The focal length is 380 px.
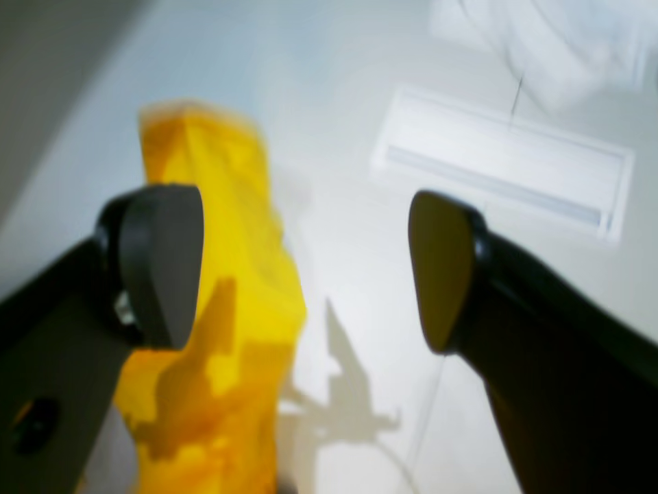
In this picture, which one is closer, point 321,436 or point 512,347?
point 512,347

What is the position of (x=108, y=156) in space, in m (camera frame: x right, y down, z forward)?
(-0.214, -0.088, 0.349)

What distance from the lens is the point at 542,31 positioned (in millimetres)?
415

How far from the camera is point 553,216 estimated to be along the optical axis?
370 millimetres

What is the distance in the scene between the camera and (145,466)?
28.1cm

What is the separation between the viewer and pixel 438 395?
325 mm

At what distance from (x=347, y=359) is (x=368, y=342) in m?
0.02

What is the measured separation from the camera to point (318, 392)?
31.7cm

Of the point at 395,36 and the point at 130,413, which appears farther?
the point at 395,36

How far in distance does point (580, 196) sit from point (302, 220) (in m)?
0.27

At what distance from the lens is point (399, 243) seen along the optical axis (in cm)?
35.4

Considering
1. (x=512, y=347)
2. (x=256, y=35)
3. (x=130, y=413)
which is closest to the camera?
(x=512, y=347)

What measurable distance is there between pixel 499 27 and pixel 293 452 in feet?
1.53

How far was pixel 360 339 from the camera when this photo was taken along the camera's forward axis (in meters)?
0.33

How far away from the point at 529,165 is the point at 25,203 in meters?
0.48

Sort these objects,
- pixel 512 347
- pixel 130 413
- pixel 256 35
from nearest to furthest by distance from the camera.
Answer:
pixel 512 347 → pixel 130 413 → pixel 256 35

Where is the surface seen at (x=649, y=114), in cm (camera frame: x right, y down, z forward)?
(32.4, -13.4, 40.1)

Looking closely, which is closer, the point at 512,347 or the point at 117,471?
the point at 512,347

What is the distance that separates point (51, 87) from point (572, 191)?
0.53m

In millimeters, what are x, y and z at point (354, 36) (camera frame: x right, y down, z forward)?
(25, -222, 399)

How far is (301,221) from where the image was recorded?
350 mm

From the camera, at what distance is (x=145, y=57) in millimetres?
378

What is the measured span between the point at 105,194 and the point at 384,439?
33.0 cm
